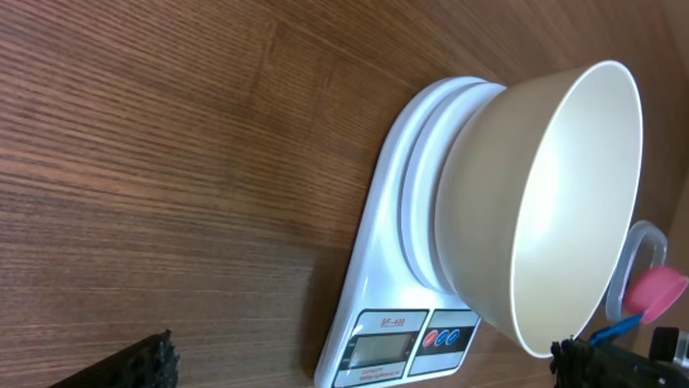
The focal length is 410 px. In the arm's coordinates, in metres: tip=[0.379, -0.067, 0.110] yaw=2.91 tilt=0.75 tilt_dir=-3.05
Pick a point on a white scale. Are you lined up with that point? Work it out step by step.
White scale: at (398, 343)
Spot straight below the gripper: (192, 239)
Gap right in the picture ≈ 0.119 m
Gap up in the picture ≈ -0.092 m
Picture right, in the arm's axes = (cos(yaw), sin(yaw)) = (cos(2.91), sin(2.91)) = (-0.973, 0.230)
Picture up, in the arm's axes = (-sin(yaw), cos(yaw)) = (-0.230, -0.973)
Move = gap right · picture right + gap up · picture up = 0.119 · (-0.973, 0.230) + (-0.092) · (-0.230, -0.973) = (-0.095, 0.117) m
Target = tip + move = (0.379, -0.067) + (-0.095, 0.117) = (0.284, 0.050) m
Length of the move = √((-0.095)² + 0.117²) = 0.151 m
Lined up (within 0.02 m)? 0.151 ≥ 0.02, so no
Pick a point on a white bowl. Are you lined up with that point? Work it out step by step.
White bowl: at (530, 288)
Spot straight below the gripper: (192, 239)
Gap right in the picture ≈ 0.205 m
Gap up in the picture ≈ -0.063 m
Picture right, in the arm's axes = (cos(yaw), sin(yaw)) = (cos(2.91), sin(2.91)) = (-0.973, 0.230)
Picture up, in the arm's axes = (-sin(yaw), cos(yaw)) = (-0.230, -0.973)
Move = gap right · picture right + gap up · picture up = 0.205 · (-0.973, 0.230) + (-0.063) · (-0.230, -0.973) = (-0.185, 0.108) m
Target = tip + move = (0.379, -0.067) + (-0.185, 0.108) = (0.194, 0.041) m
Length of the move = √((-0.185)² + 0.108²) = 0.214 m
Lined up (within 0.02 m)? 0.214 ≥ 0.02, so no
